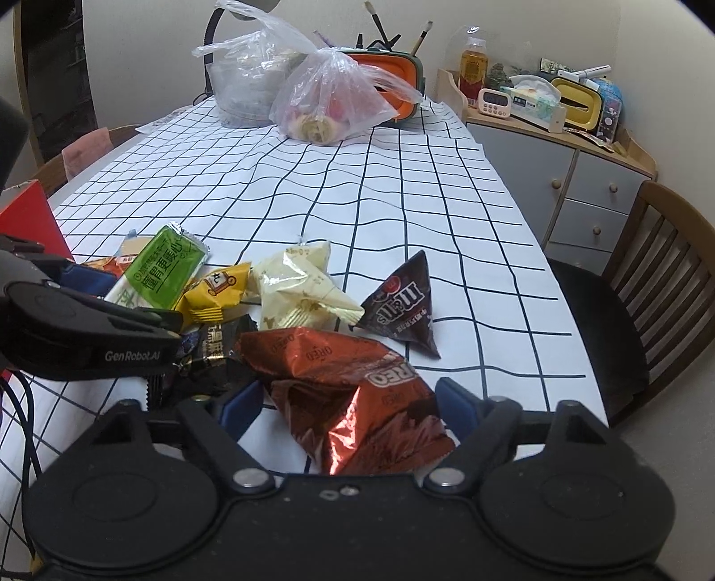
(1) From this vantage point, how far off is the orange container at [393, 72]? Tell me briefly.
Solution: 18.3 inches, roughly.
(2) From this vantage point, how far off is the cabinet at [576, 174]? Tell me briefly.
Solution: 24.7 inches, roughly.
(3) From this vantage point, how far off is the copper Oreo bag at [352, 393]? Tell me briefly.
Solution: 4.5 inches, roughly.
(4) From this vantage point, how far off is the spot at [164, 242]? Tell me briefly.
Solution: 8.9 inches, roughly.
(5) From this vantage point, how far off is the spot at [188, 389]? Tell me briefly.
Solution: 6.1 inches, roughly.
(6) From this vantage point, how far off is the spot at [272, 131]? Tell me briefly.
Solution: 20.2 inches, roughly.
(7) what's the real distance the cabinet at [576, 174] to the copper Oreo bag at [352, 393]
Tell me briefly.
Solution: Approximately 32.4 inches.
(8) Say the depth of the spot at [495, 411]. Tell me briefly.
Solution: 3.3 inches or so.
